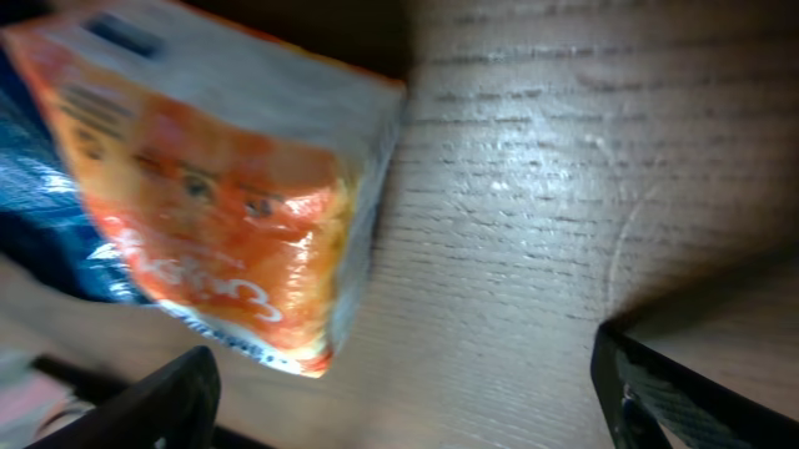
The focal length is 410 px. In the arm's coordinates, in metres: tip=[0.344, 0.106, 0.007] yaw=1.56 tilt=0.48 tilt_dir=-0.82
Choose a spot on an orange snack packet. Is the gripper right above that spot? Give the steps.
Orange snack packet: at (226, 132)
Spot straight below the gripper: (424, 300)
Error right in the picture ≈ -0.023 m
Error up in the picture ≈ 0.062 m
Picture right, in the arm's axes = (cos(yaw), sin(yaw)) = (cos(1.56), sin(1.56)) = (0.011, 1.000)
Picture up, in the arm's axes = (-sin(yaw), cos(yaw)) = (-1.000, 0.011)
Move = error right × picture right + error up × picture up = -0.023 × (0.011, 1.000) + 0.062 × (-1.000, 0.011) = (-0.062, -0.022) m
Target = tip + move = (0.344, 0.106) + (-0.062, -0.022) = (0.282, 0.084) m
Length of the move = √((-0.062)² + (-0.022)²) = 0.066 m
Lined up (within 0.02 m)? 0.066 ≥ 0.02, so no
